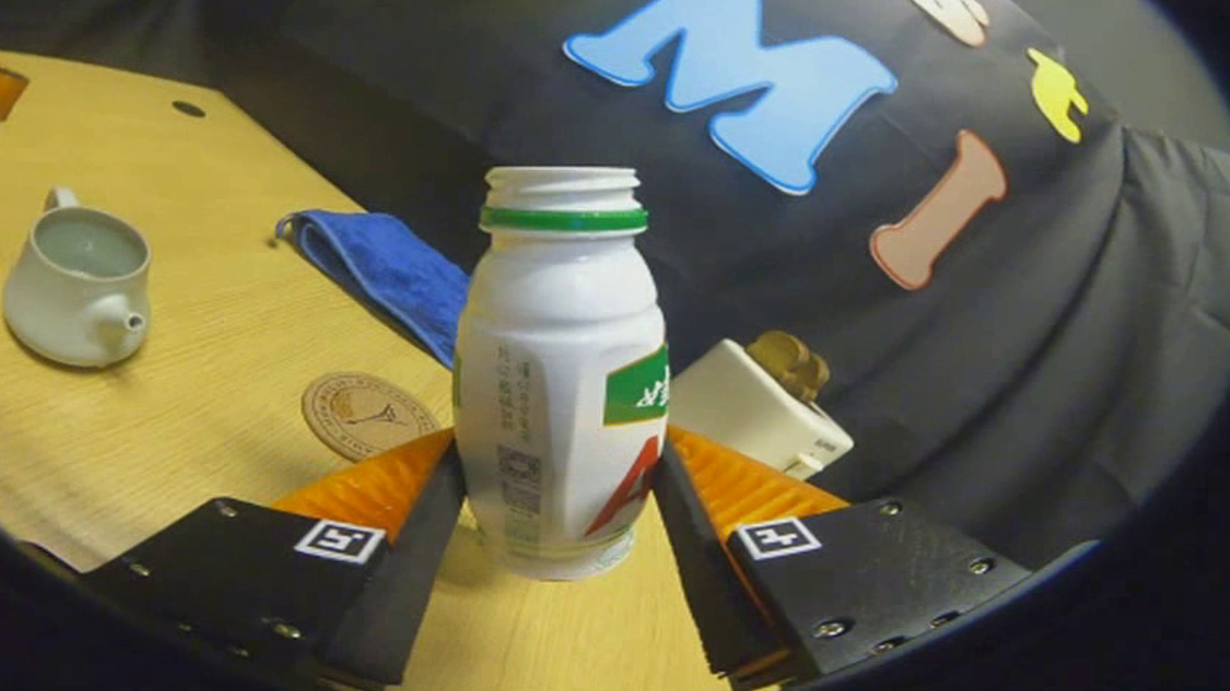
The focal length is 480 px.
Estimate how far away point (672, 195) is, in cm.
52.4
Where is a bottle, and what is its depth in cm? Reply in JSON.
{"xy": [561, 353], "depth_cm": 10.1}
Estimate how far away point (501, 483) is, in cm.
12.0
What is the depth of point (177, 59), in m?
0.548
